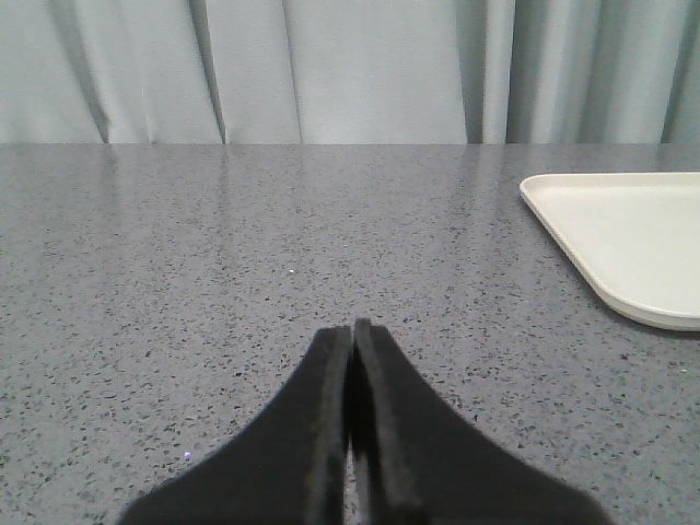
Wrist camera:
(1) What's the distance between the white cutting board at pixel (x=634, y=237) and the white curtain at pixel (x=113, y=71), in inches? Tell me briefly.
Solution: It's about 20.7 inches.
